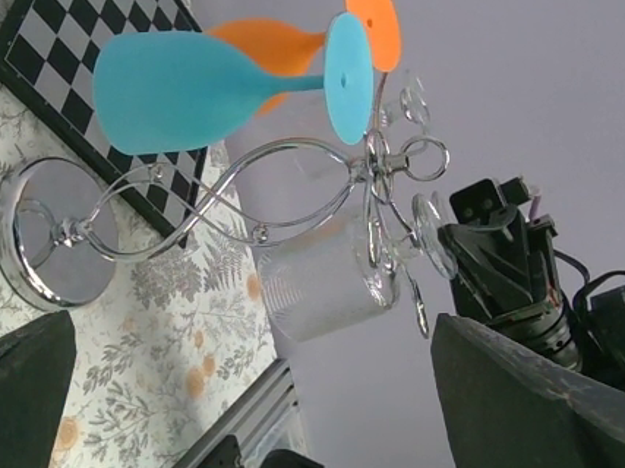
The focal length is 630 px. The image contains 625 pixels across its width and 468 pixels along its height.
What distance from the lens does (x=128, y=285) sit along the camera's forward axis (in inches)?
26.45

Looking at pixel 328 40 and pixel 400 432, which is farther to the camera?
pixel 400 432

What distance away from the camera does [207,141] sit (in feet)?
1.38

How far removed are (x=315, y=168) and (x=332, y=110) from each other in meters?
0.56

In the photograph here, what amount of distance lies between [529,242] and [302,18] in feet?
1.73

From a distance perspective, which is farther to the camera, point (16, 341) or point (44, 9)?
point (44, 9)

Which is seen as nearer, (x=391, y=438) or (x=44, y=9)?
(x=44, y=9)

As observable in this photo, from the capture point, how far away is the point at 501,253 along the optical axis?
0.47 metres

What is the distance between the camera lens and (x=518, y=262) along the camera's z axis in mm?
459

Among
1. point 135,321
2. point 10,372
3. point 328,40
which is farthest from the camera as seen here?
point 135,321

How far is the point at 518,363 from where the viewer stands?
110mm

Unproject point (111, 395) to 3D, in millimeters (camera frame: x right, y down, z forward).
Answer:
(-204, 165, 622)

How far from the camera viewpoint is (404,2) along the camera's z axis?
83.4 cm

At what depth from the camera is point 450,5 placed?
817 mm

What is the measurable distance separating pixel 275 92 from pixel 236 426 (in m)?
0.57

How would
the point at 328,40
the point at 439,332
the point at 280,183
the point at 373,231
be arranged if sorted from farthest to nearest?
the point at 280,183
the point at 373,231
the point at 328,40
the point at 439,332

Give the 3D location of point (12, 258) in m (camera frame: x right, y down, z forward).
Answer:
(-0.256, 0.021, 0.518)

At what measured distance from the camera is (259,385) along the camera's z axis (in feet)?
3.00

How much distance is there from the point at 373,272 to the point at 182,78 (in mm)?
174

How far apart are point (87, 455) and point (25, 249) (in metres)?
0.21

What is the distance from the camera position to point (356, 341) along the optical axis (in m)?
0.97

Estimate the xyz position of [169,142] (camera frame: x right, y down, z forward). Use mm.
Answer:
(-98, -62, 424)

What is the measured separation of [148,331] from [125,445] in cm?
12.6
